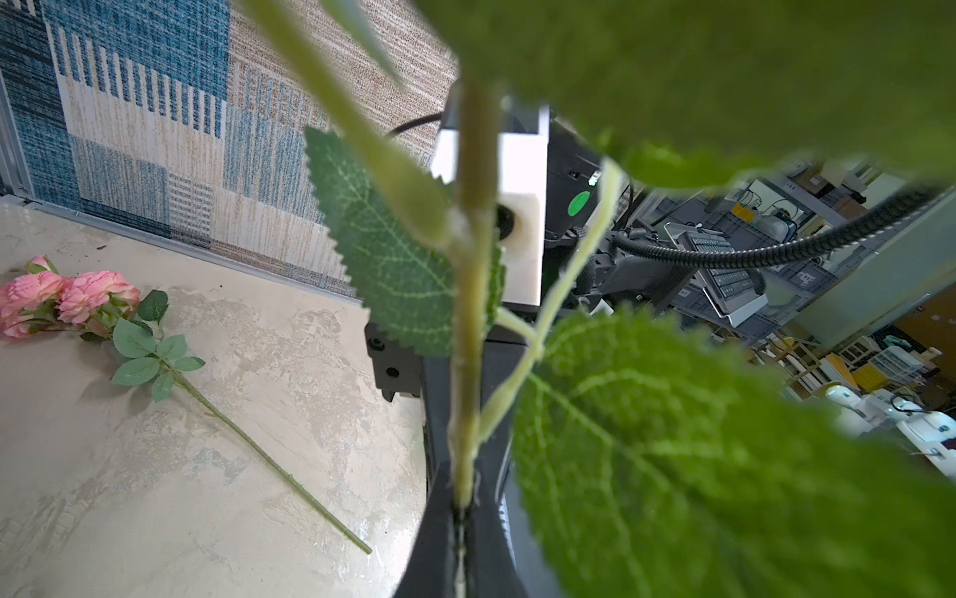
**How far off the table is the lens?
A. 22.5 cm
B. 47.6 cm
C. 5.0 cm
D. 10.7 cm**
B.

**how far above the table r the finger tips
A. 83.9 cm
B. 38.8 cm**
B.

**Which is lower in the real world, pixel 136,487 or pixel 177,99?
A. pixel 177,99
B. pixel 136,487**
B.

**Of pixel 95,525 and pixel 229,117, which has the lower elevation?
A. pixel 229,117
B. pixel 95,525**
B.

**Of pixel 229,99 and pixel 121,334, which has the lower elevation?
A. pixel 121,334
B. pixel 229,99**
A.

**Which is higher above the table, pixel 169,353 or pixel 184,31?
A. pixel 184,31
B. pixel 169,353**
A.

